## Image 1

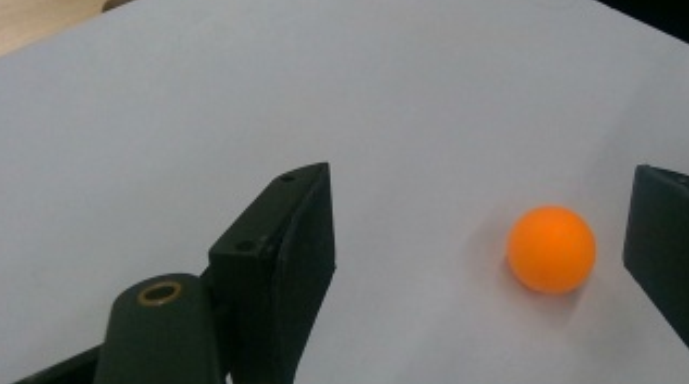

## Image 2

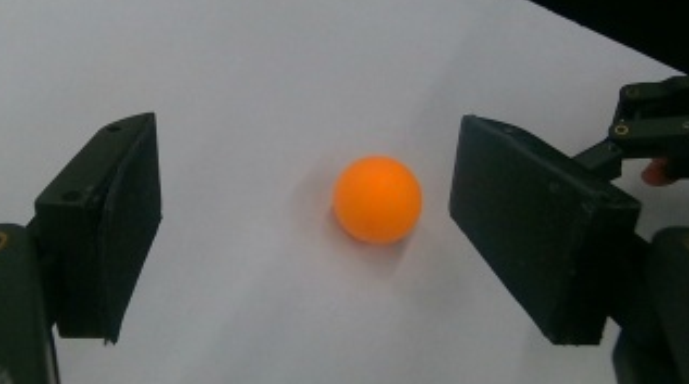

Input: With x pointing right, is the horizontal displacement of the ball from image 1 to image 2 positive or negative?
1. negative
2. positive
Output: 1
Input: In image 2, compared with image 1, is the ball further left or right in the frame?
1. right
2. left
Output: 2
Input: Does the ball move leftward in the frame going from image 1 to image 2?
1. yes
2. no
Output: 1
